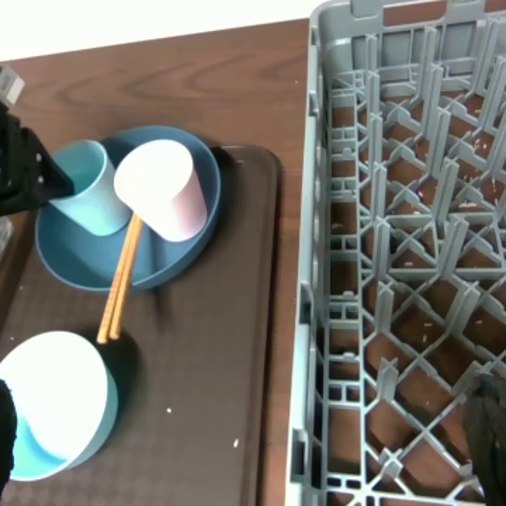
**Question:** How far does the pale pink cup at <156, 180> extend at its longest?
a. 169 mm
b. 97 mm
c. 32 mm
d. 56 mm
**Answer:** b.

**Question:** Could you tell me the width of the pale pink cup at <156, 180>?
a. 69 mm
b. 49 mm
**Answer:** a.

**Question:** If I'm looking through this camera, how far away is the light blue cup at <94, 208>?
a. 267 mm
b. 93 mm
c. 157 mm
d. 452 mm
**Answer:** d.

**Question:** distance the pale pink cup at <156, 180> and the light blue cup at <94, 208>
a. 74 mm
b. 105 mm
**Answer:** a.

